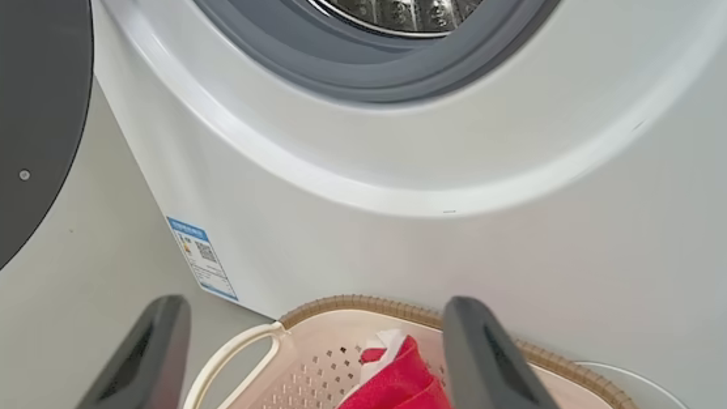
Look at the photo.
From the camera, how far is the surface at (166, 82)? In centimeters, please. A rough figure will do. 52 cm
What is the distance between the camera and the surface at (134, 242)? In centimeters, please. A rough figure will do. 88 cm
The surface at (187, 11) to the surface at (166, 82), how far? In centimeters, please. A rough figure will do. 7 cm
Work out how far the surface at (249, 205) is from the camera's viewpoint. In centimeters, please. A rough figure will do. 57 cm
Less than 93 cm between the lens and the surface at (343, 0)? yes
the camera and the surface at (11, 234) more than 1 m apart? no
